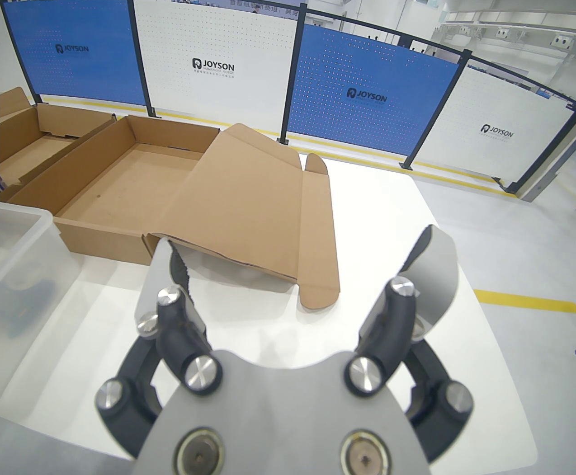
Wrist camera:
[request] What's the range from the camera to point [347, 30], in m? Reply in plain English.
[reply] The depth of point [347, 30] is 1.715 meters.
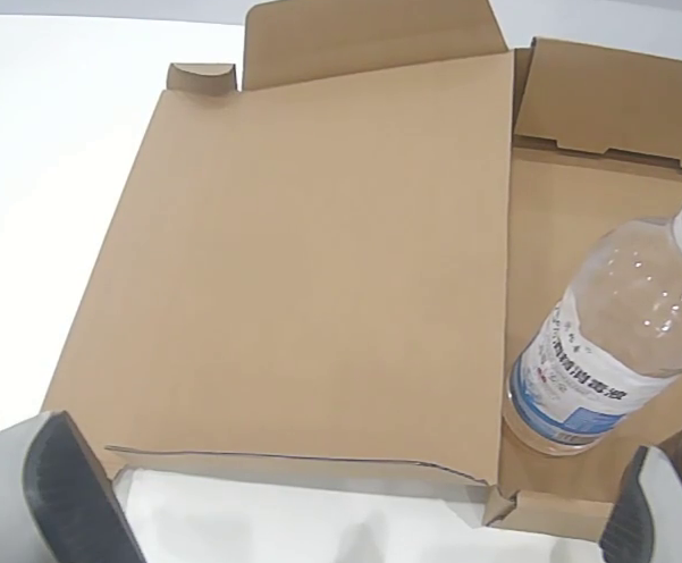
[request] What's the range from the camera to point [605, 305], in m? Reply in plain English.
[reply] The depth of point [605, 305] is 0.212 meters.
